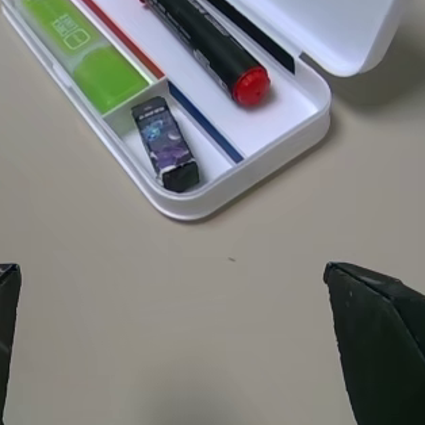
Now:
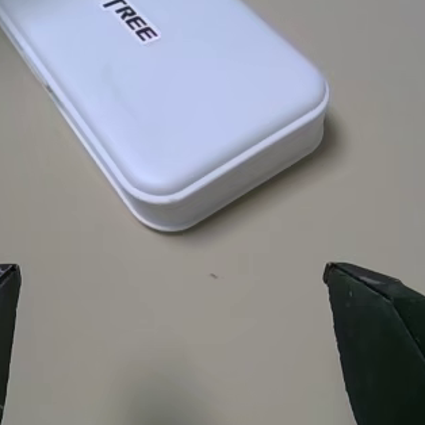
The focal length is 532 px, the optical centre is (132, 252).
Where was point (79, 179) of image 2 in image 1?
[101, 177]
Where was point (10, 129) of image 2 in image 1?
[34, 134]
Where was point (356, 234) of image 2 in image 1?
[363, 216]
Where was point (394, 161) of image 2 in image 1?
[397, 147]
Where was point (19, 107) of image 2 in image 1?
[42, 113]
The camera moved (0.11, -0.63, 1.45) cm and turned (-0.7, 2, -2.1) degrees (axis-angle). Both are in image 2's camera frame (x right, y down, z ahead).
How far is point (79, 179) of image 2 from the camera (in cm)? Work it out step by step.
In image 1: (101, 177)
Lens distortion: small
Without the rotation = (101, 177) rotated by (0.7, -2, 2.1) degrees = (85, 169)
Parallax in y = 169 - 179 = -10 px
Pixels from centre = 169 - 252 = -83 px
Depth = (focal length * move down - pixels from centre * move ahead) / parallax = (532 * (-0.63) - (-83) * 1.45) / (-10) = (-335.16 - (-120.35)) / (-10) = -214.81 / (-10) = 21.5 cm
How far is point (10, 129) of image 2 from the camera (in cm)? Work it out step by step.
In image 1: (34, 134)
Lens distortion: small
Without the rotation = (34, 134) rotated by (0.7, -2, 2.1) degrees = (19, 122)
Parallax in x = 19 - 10 = 9 px, too small to triangulate
Depth ≈ 22.9 cm
